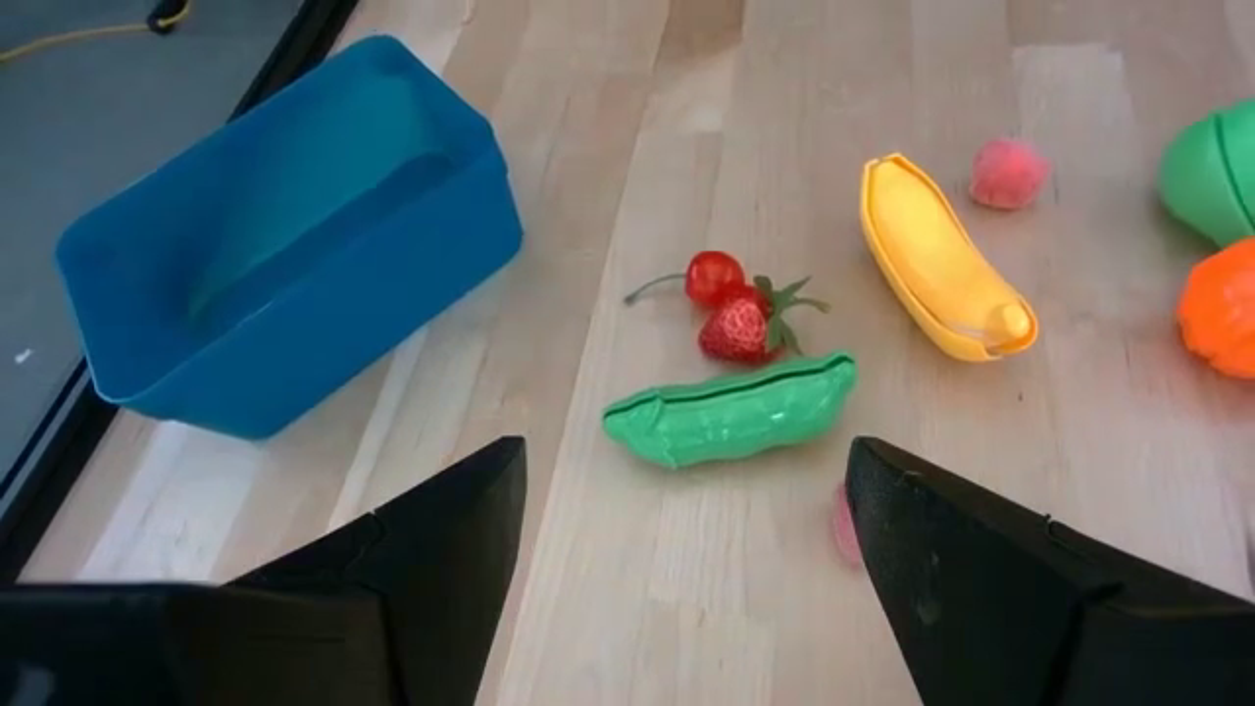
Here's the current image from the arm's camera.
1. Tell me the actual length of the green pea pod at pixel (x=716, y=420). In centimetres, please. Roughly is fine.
8
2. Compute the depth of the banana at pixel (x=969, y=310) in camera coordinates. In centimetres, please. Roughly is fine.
22
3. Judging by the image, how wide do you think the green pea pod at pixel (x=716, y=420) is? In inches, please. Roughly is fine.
1
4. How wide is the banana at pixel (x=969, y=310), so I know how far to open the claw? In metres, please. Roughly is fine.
0.03
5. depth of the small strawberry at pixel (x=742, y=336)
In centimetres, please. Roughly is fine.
24
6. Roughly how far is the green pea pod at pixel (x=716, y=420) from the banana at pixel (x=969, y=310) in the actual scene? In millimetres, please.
95
